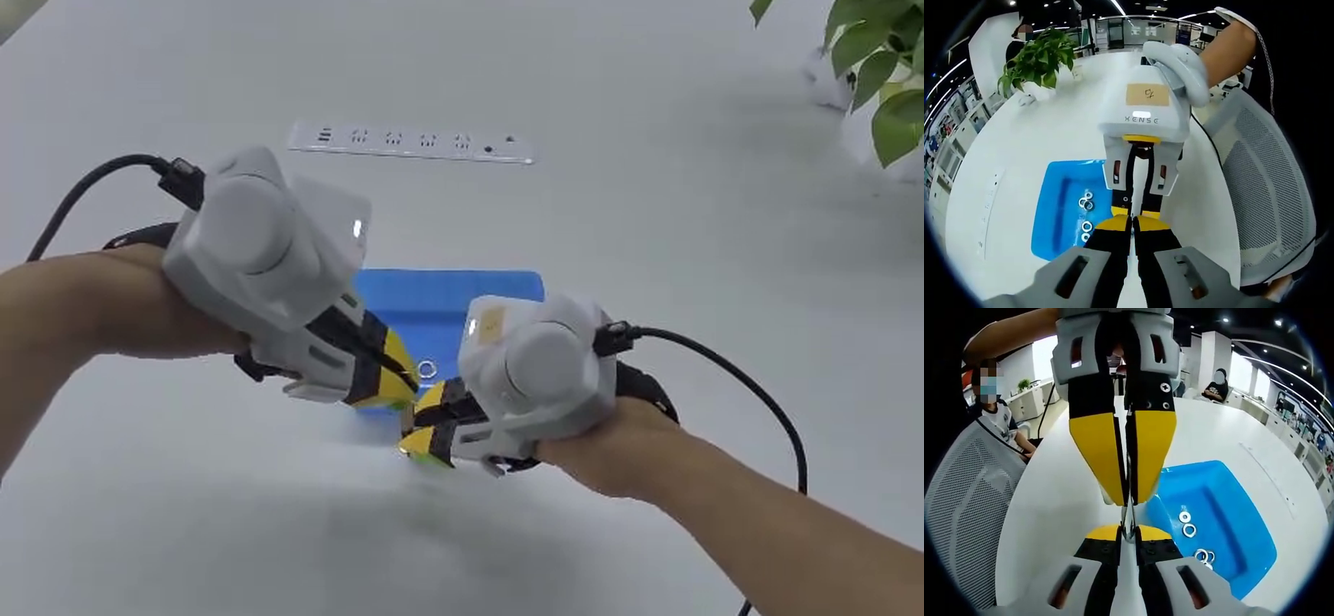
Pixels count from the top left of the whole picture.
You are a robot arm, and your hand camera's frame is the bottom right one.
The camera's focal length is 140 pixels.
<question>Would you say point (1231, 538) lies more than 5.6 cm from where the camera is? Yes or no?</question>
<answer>yes</answer>
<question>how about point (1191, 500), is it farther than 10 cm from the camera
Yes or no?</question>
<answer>yes</answer>
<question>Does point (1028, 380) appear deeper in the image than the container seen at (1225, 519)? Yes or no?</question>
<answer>yes</answer>
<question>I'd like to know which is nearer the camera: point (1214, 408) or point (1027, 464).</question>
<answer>point (1027, 464)</answer>
